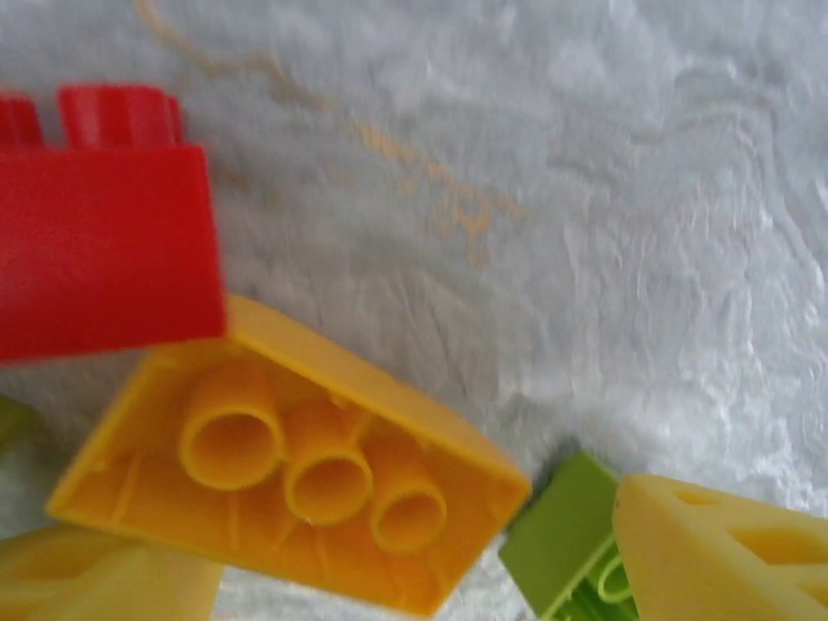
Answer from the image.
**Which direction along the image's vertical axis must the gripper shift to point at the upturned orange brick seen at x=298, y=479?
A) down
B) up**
B

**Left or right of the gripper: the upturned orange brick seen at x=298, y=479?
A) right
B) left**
B

